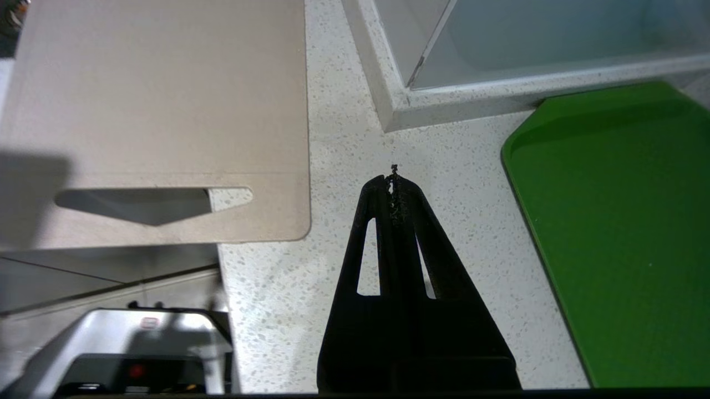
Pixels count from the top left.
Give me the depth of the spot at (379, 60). 33 cm
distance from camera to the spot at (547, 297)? 33 cm
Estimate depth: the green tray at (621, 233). 36 cm
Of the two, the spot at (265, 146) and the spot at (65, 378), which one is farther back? the spot at (65, 378)
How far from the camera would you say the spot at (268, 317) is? 28 cm
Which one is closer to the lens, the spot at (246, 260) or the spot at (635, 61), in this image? the spot at (246, 260)
